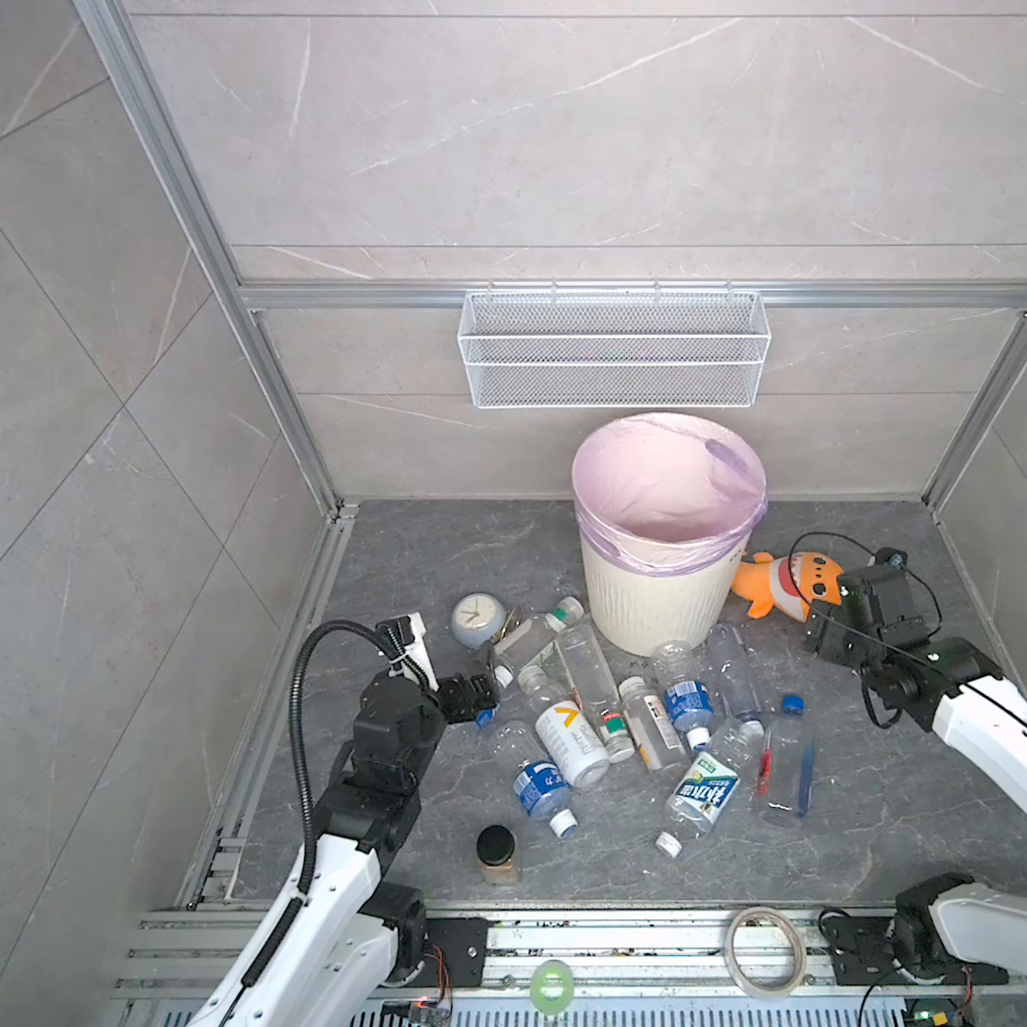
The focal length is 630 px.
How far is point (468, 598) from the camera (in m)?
1.03
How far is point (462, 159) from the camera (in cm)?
80.3
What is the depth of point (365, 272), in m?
0.92
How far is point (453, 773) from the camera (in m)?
0.89
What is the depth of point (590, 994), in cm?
73.1
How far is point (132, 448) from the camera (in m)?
0.75
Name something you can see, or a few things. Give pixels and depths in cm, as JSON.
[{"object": "white wire mesh basket", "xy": [510, 359], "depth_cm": 95.2}, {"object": "cream ribbed waste bin", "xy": [632, 608], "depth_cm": 90.0}, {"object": "pink plastic bin liner", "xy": [658, 494], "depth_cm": 102.9}, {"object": "roll of clear tape", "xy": [756, 993], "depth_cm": 72.0}, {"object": "brown jar black lid", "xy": [494, 845], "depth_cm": 73.8}, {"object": "tall clear green-cap bottle", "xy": [579, 650], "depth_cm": 101.4}]
